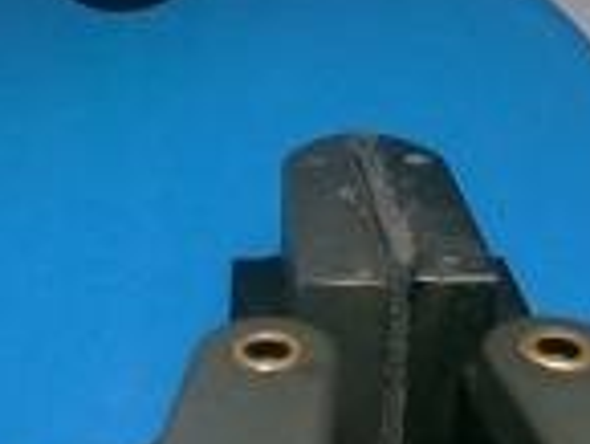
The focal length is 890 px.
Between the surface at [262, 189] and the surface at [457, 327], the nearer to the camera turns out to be the surface at [457, 327].
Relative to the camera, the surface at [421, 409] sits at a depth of 3 in.
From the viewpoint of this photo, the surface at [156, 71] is 5 in away.
